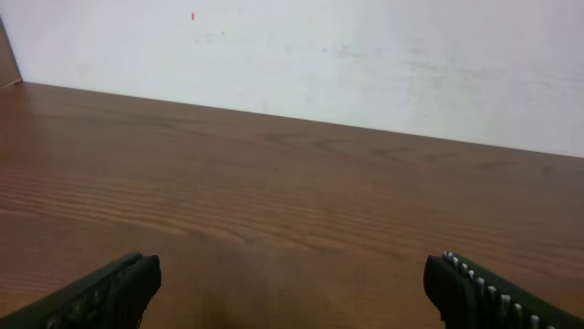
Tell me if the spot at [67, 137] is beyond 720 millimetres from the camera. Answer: No.
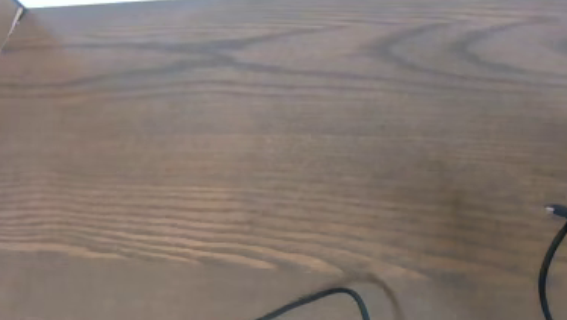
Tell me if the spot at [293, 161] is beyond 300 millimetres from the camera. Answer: Yes.
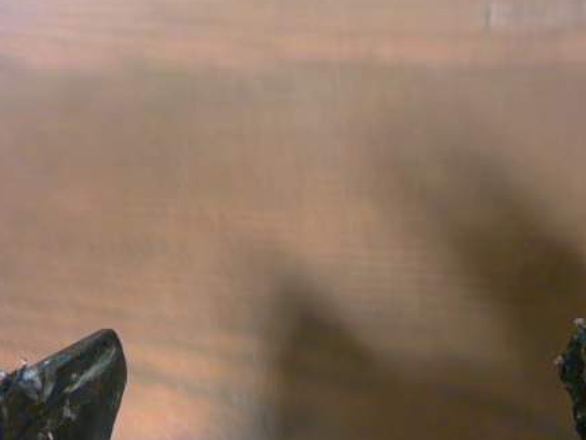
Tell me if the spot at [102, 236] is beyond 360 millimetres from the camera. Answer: No.
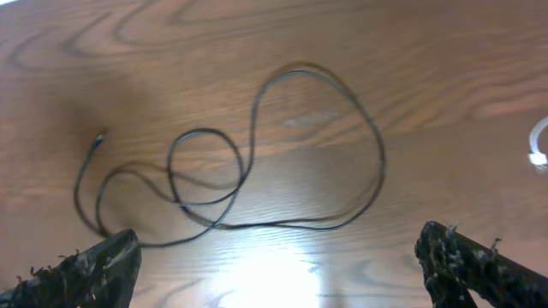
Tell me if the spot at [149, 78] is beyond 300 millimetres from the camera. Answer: Yes.
